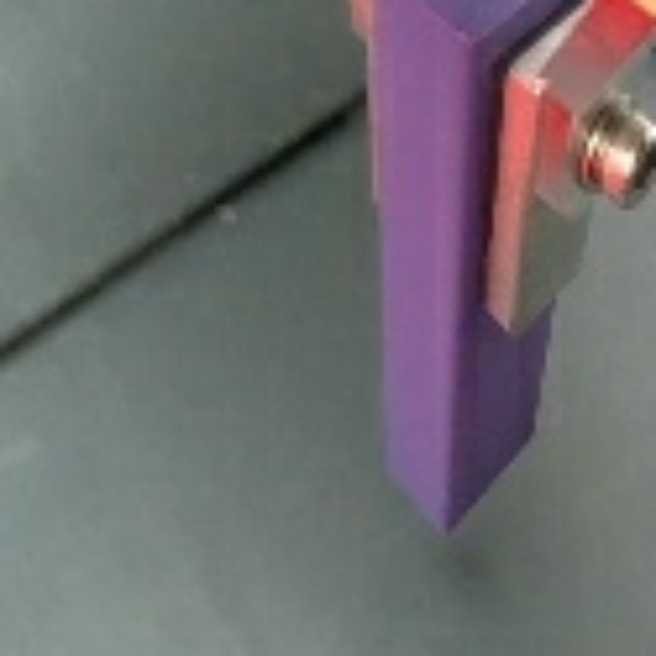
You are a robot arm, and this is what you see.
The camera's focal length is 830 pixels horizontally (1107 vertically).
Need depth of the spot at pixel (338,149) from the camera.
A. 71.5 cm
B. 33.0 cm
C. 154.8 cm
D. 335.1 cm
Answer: B
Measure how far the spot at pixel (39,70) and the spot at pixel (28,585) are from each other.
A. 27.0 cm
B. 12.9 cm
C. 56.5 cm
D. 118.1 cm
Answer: B
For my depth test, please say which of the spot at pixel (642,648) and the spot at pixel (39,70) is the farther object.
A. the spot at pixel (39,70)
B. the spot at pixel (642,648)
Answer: A
